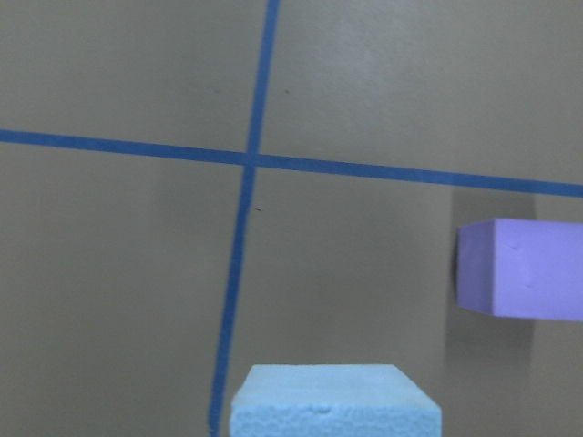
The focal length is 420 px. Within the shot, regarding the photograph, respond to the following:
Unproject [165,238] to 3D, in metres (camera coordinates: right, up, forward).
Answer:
(-0.096, -0.016, 0.321)

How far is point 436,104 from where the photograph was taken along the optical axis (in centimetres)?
33.0

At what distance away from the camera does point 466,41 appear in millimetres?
335

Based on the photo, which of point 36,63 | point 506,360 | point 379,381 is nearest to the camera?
point 379,381

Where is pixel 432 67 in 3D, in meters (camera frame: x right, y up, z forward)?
(0.111, 0.118, 0.333)

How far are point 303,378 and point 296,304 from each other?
173 mm

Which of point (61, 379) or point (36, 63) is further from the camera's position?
point (36, 63)

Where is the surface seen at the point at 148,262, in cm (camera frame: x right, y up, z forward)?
(-10.8, -3.5, 31.9)

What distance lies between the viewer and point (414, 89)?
1.086 ft

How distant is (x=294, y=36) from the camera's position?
33.6 centimetres

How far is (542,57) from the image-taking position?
0.33 meters

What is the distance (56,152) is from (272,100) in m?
0.17

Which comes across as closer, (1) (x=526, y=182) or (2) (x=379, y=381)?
(2) (x=379, y=381)

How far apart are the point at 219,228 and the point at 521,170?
9.30 inches

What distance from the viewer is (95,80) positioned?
0.33m

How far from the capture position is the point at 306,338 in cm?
31.3

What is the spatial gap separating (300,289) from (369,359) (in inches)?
2.85

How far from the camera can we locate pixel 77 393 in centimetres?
30.9

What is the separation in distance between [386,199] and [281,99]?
114mm

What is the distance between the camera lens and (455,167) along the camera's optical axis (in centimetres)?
32.4

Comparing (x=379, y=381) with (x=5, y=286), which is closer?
(x=379, y=381)

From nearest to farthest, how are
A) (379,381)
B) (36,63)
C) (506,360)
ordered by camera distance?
(379,381) → (506,360) → (36,63)

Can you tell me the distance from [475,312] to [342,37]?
237 mm
